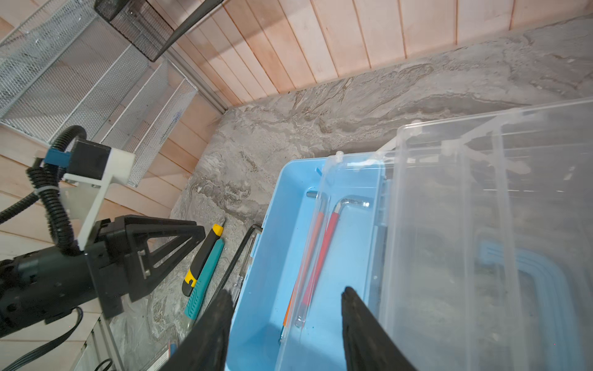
<question>Were the blue handle at (194, 303) moved across to the gripper's other side, would it appear right of the gripper in the image?</question>
<answer>yes</answer>
<question>Which direction in the picture, left or right, would the yellow-and-black handle at (198, 262) travel if it were pushed directly away from the gripper?</question>
<answer>left</answer>
